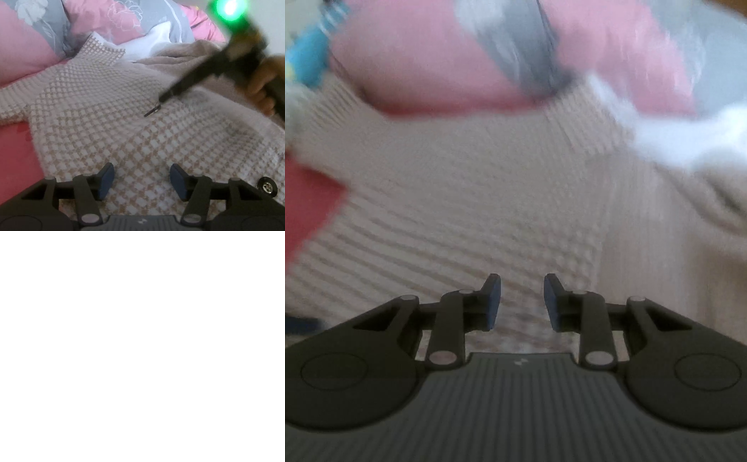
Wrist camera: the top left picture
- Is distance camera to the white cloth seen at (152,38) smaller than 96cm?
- yes
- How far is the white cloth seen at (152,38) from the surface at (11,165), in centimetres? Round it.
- Close to 52cm.
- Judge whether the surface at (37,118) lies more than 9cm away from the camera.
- yes
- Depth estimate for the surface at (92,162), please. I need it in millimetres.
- The camera is 166mm from the surface at (92,162).
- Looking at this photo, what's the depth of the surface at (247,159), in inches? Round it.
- It's roughly 7in from the lens.
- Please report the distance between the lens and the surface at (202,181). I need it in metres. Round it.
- It's about 0.09m away.
